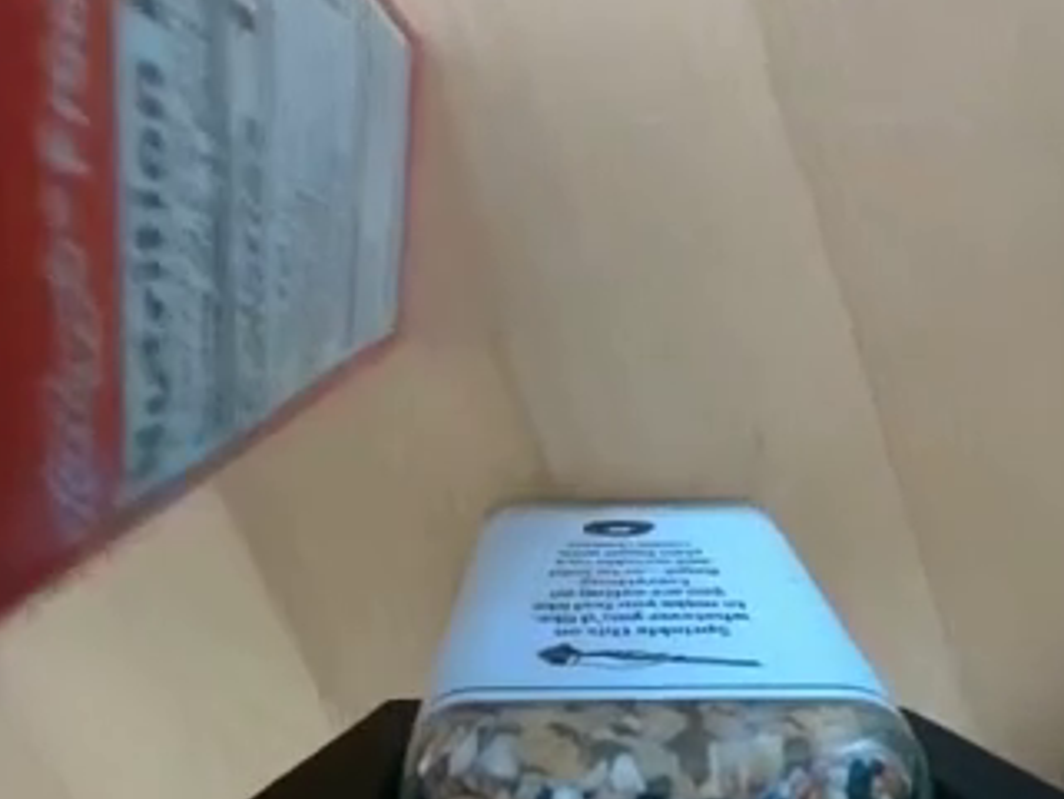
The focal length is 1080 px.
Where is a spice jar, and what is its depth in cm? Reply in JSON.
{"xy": [657, 691], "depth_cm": 8.7}
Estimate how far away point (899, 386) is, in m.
0.15
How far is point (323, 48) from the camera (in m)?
0.09
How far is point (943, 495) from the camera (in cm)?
16.0
